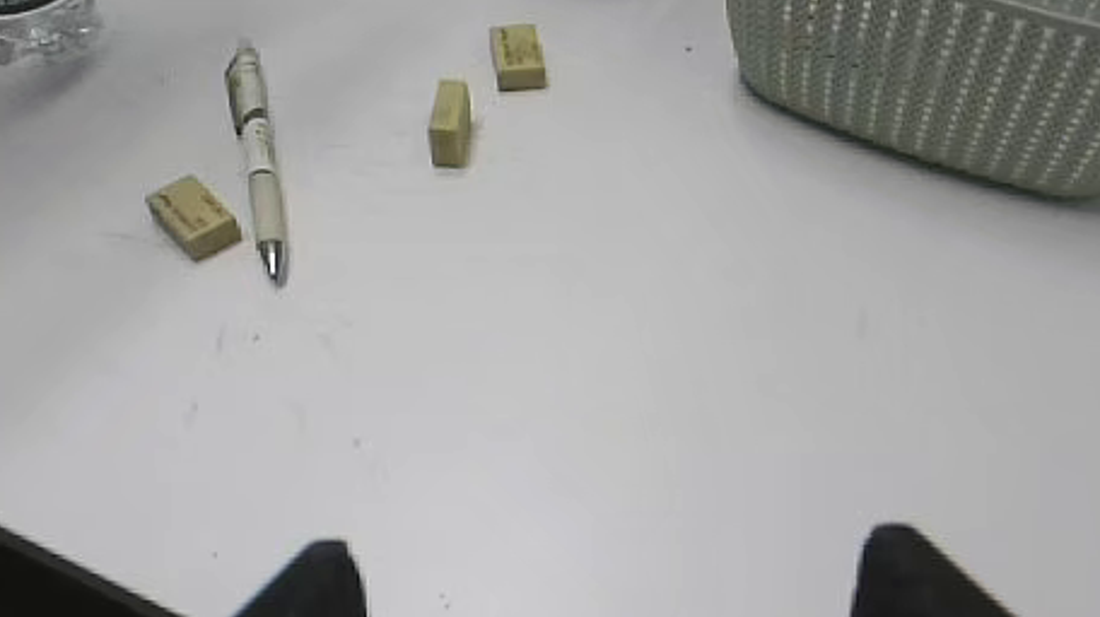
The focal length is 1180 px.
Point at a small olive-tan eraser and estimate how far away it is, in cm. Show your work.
Position in the image: (454, 100)
Opposite edges: (451, 80), (451, 167)
Apparent size = 167 - 80 = 87 px
Physical size ≈ 3.6 cm
Distance from the camera = focal length · physical size / apparent size = 1180 · 3.6 / 87 = 48.8 cm
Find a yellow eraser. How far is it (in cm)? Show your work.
Position in the image: (184, 208)
Opposite edges: (167, 187), (223, 250)
Apparent size = √((223 - 167)² + (250 - 187)²) = 84 px
Physical size ≈ 3.4 cm
Distance from the camera = focal length · physical size / apparent size = 1180 · 3.4 / 84 = 47.8 cm
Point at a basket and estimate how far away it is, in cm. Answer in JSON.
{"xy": [990, 6], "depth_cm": 42.3}
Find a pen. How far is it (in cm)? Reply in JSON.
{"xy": [244, 75], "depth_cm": 51.2}
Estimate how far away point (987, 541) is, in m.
0.39
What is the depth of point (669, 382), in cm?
42.3
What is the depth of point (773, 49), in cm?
49.2
